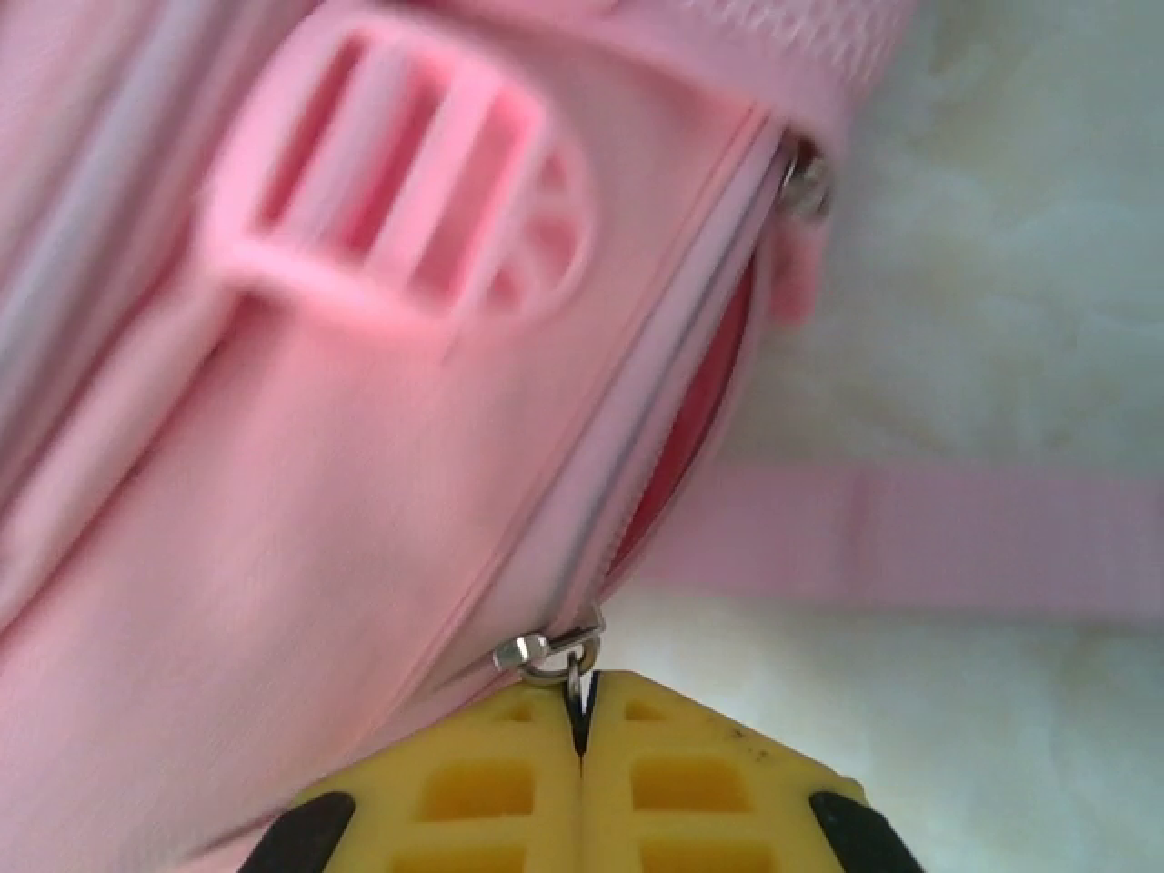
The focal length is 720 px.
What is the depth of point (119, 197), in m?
0.07
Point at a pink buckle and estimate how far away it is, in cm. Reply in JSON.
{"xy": [408, 191], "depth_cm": 7.8}
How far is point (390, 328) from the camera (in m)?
0.08
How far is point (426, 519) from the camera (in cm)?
7.8
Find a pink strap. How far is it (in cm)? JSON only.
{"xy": [910, 541], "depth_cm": 14.0}
